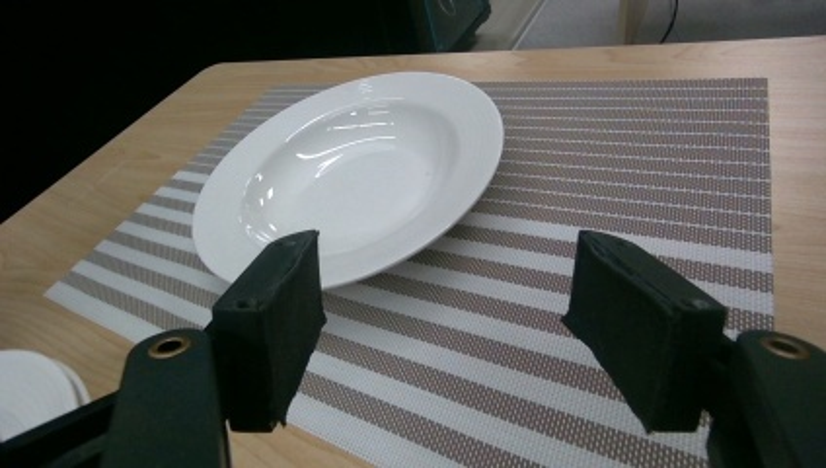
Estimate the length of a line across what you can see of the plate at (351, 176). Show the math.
Actual size ≈ 20.4 cm
Opposite edges: (200, 257), (498, 108)
Size in the image = √((498 − 200)² + (257 − 108)²) = 333 px
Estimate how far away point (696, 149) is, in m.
0.249
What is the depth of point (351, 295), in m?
0.246
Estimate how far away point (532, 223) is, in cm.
24.5
